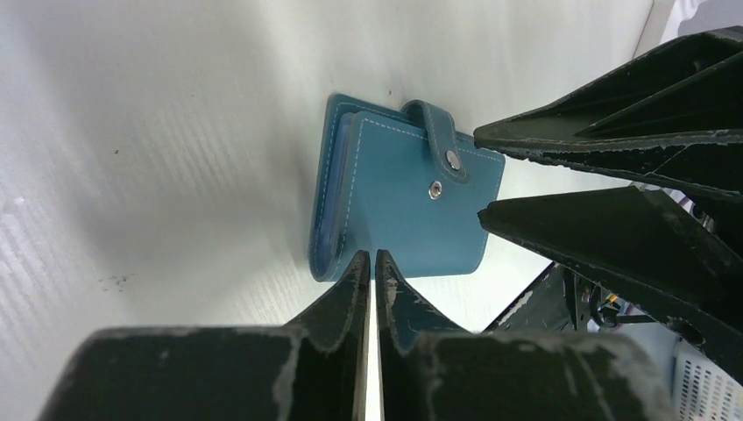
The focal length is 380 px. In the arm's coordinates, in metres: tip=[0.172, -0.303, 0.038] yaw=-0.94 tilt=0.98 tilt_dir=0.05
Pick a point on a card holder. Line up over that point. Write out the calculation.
Card holder: pixel (408, 181)
Spot straight below the gripper: (330, 247)
Offset right in the image ≈ 0.030 m
Offset up in the image ≈ 0.030 m
Image right, in the arm's axes = (cos(yaw), sin(yaw)) = (cos(-0.94), sin(-0.94)) = (0.590, -0.808)
Image up, in the arm's axes = (-sin(yaw), cos(yaw)) = (0.808, 0.590)
Move = offset right · image right + offset up · image up = 0.030 · (0.590, -0.808) + 0.030 · (0.808, 0.590) = (0.042, -0.007) m
Target = tip + move = (0.172, -0.303) + (0.042, -0.007) = (0.214, -0.310) m
Distance to move = √(0.042² + (-0.007)²) = 0.043 m
Lined up before the move (within 0.02 m)? 0.043 ≥ 0.02, so no
